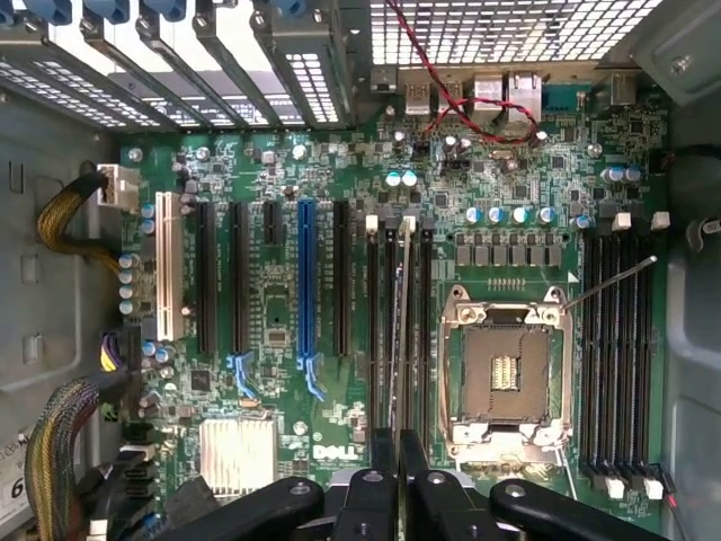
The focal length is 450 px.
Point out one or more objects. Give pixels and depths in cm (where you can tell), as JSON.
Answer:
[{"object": "CPU socket", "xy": [504, 367], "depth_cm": 26.0}, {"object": "ram", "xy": [399, 326]}]

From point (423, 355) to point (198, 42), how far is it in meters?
0.193

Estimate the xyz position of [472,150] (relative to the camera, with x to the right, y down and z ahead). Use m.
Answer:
(0.066, -0.073, 0.259)

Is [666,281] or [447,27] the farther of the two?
[666,281]

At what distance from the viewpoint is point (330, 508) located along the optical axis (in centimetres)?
9.5

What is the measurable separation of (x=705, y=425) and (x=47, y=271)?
0.345 metres

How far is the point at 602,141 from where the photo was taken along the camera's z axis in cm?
25.4

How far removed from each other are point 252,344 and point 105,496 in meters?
0.110

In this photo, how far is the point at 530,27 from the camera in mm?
185

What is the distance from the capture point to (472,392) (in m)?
0.262

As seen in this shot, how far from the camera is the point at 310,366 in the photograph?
25.4 centimetres

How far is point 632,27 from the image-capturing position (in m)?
0.186

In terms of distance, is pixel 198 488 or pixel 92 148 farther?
pixel 92 148

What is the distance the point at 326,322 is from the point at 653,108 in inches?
8.92

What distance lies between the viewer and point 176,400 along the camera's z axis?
10.74 inches

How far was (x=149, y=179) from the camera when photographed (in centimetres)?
26.9

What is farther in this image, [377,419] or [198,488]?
[377,419]

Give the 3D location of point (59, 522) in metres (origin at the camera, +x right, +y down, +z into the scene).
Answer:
(-0.134, 0.110, 0.196)
